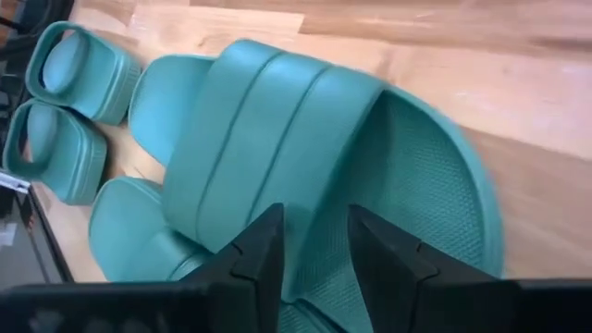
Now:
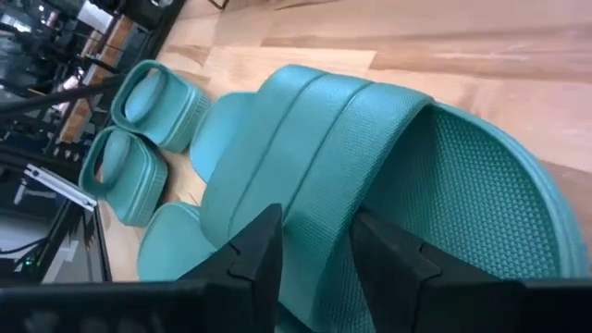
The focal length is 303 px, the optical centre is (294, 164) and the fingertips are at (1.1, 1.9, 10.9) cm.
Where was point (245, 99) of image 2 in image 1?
[181, 65]
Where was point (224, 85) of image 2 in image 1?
[155, 48]
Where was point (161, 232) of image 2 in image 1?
[110, 210]
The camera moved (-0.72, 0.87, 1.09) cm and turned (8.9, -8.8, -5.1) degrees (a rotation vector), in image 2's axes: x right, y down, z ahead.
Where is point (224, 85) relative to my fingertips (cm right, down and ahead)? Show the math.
Match in image 1: (155, 48)
Lens distortion: small, but the point shifts too little to triangulate reliably
Depth by eye: about 33.7 cm
Right of the camera = (x - centre x) * depth / focal length = (224 - 294) * 33.7 / 303 = -7.8 cm
Down from the camera = (y - centre y) * depth / focal length = (85 - 164) * 33.7 / 303 = -8.8 cm
Offset = (right, down, depth) - fingertips = (-7.8, -8.8, 33.7) - (1.1, 1.9, 10.9) = (-8.9, -10.7, 22.8) cm
Between the fingers? no
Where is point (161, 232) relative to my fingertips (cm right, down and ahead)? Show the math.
Match in image 1: (110, 210)
Lens distortion: small
Corrected for the turn = (110, 210) rotated by (-8.9, 8.8, 5.1) degrees = (159, 240)
Disparity in y = 240 - 232 = 8 px, too small to triangulate
Depth by eye: about 24.7 cm
Right of the camera = (x - centre x) * depth / focal length = (161 - 294) * 24.7 / 303 = -10.8 cm
Down from the camera = (y - centre y) * depth / focal length = (232 - 164) * 24.7 / 303 = 5.5 cm
Offset = (right, down, depth) - fingertips = (-10.8, 5.5, 24.7) - (1.1, 1.9, 10.9) = (-11.9, 3.6, 13.8) cm
Between the fingers? no
